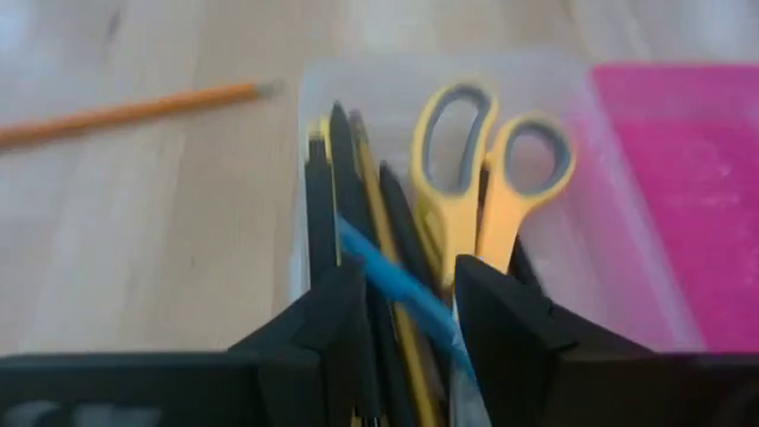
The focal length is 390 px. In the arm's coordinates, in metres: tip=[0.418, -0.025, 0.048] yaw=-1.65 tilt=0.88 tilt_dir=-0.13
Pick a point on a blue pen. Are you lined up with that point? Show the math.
Blue pen: at (386, 273)
Going straight down, the gripper lands at: (400, 314)
Error right in the picture ≈ -0.006 m
Error up in the picture ≈ 0.014 m
Picture right, in the arm's axes = (cos(yaw), sin(yaw)) = (cos(-1.65), sin(-1.65)) = (-0.079, -0.997)
Picture up, in the arm's axes = (-sin(yaw), cos(yaw)) = (0.997, -0.079)
Move = error right · picture right + error up · picture up = -0.006 · (-0.079, -0.997) + 0.014 · (0.997, -0.079) = (0.014, 0.005) m
New position = tip + move = (0.418, -0.025) + (0.014, 0.005) = (0.432, -0.020) m
Distance to move = √(0.014² + 0.005²) = 0.015 m
Lined up (within 0.02 m)? 0.015 < 0.02, so yes
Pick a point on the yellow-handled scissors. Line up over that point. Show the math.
Yellow-handled scissors: at (492, 178)
Going straight down, the gripper lands at: (400, 314)
Error right in the picture ≈ 0.041 m
Error up in the picture ≈ 0.057 m
Picture right, in the arm's axes = (cos(yaw), sin(yaw)) = (cos(-1.65), sin(-1.65)) = (-0.079, -0.997)
Picture up, in the arm's axes = (-sin(yaw), cos(yaw)) = (0.997, -0.079)
Move = error right · picture right + error up · picture up = 0.041 · (-0.079, -0.997) + 0.057 · (0.997, -0.079) = (0.054, -0.045) m
New position = tip + move = (0.418, -0.025) + (0.054, -0.045) = (0.472, -0.070) m
Distance to move = √(0.054² + (-0.045)²) = 0.070 m
Already lined up (within 0.02 m)? 0.070 ≥ 0.02, so no
